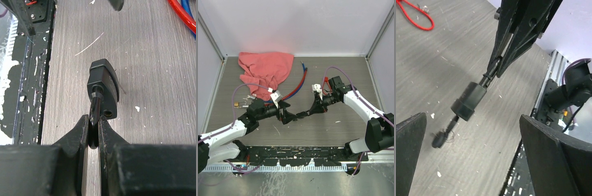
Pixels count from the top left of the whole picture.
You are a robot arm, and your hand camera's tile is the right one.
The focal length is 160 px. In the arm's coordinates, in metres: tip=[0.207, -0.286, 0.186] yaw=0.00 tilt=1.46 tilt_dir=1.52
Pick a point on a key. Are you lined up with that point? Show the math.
Key: at (441, 138)
Going straight down, the gripper lands at: (433, 155)
Error right in the image: about -0.005 m (as if seen from straight overhead; perspective puts the point's pixel right of the landing spot)
Error up in the image: about 0.008 m
Image right, in the arm's axes = (cos(yaw), sin(yaw)) = (cos(0.00), sin(0.00)) = (1.000, 0.000)
Image up, in the arm's axes = (-sin(yaw), cos(yaw)) = (0.000, 1.000)
Move = error right * image right + error up * image up = -0.005 * (1.000, 0.000) + 0.008 * (0.000, 1.000) = (-0.005, 0.008) m
Target = tip + move = (0.207, -0.286) + (-0.005, 0.008) = (0.202, -0.278) m
Length of the move = sqrt((-0.005)^2 + 0.008^2) = 0.009 m
Lined up (within 0.02 m)? 0.009 < 0.02, so yes
